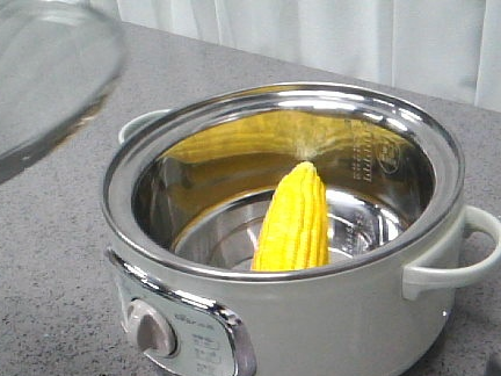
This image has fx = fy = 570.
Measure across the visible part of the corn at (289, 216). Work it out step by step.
True span ≈ 4.4 cm
Edge pixels: (266, 216), (326, 216)
Span in pixels = 326 - 266 = 60 px
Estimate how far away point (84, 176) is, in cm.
64.8
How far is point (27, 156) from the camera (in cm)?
25.1
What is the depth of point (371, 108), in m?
0.442
